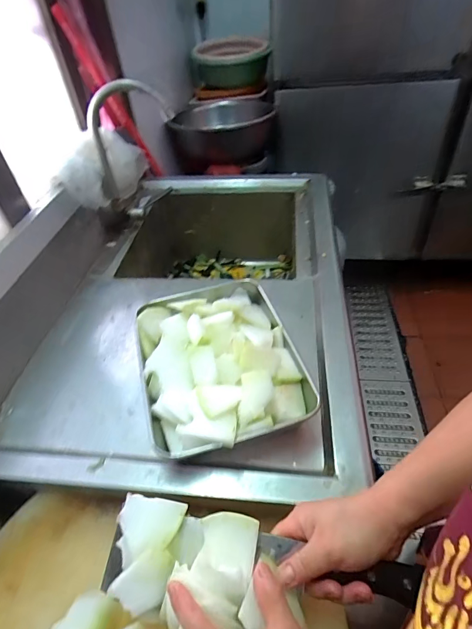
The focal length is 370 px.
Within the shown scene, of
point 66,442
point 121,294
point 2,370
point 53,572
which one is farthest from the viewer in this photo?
point 121,294

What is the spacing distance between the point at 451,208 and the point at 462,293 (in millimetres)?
456

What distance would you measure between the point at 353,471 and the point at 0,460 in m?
0.410

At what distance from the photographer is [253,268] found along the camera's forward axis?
1.043m

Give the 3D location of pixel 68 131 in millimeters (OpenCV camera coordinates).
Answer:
(-401, -438, 875)

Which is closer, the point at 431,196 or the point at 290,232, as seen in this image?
the point at 290,232

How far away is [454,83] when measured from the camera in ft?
3.896

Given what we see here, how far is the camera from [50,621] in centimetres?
37.2

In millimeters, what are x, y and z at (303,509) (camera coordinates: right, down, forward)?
(62, 181, 340)

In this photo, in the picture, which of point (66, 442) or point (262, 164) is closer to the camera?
point (66, 442)

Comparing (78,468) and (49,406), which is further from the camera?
(49,406)

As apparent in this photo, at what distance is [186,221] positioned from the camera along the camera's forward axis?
0.976m

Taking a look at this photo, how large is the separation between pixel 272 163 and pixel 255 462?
111.4cm

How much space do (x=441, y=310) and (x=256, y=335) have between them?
1470 millimetres

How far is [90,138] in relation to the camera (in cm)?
69.1

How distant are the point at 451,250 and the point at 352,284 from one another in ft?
1.454

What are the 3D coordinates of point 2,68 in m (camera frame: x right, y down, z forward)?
(-0.494, -0.520, 0.775)

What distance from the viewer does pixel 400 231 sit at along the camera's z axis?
5.103ft

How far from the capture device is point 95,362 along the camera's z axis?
0.556 m

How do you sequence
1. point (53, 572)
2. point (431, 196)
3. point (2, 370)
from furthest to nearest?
point (431, 196)
point (2, 370)
point (53, 572)

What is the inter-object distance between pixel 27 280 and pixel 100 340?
151mm

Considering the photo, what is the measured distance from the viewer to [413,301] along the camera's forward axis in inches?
68.29

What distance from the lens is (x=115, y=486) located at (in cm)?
40.4
